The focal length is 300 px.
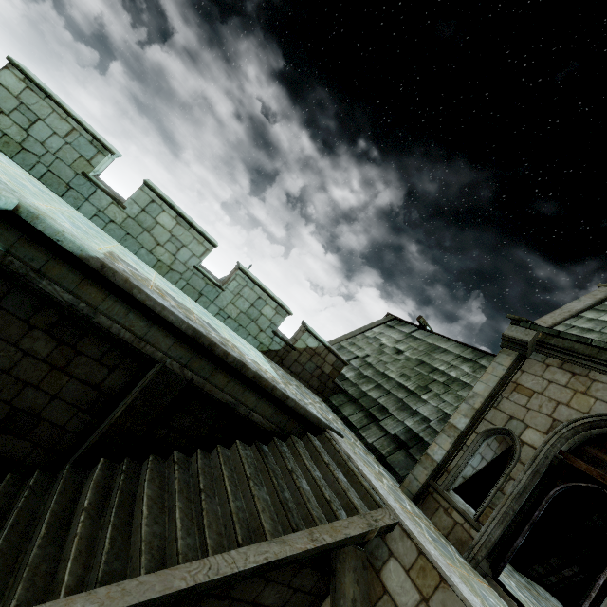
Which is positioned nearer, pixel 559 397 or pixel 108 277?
pixel 108 277

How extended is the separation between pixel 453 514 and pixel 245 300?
7.28 m

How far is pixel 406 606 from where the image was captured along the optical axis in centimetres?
391

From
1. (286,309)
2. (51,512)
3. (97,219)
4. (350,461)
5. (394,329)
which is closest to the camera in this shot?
(51,512)

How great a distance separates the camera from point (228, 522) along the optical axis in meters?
4.43

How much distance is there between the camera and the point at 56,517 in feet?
13.4

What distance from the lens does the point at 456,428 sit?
6992 mm

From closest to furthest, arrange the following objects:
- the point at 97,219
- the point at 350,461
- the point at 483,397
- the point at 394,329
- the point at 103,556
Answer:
the point at 103,556
the point at 350,461
the point at 483,397
the point at 97,219
the point at 394,329

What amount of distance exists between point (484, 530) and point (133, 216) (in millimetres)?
10227

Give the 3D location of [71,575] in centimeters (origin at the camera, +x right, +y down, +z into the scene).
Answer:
(-262, 307, 343)

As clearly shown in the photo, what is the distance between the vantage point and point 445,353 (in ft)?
41.0

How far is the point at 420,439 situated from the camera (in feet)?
28.6

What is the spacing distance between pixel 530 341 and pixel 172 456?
7946 mm

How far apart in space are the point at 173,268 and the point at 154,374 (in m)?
4.04

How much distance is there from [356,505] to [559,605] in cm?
1195

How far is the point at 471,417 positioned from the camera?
6926 mm

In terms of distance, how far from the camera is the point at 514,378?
6.97 metres

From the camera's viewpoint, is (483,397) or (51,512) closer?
(51,512)

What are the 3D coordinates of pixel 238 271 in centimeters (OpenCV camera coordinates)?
(-195, -96, 912)

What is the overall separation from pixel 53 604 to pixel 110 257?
184 inches

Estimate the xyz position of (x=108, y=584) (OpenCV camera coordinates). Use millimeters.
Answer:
(-2179, 3143, 3393)

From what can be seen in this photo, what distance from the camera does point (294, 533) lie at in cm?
414

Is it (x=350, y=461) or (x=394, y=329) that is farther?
(x=394, y=329)
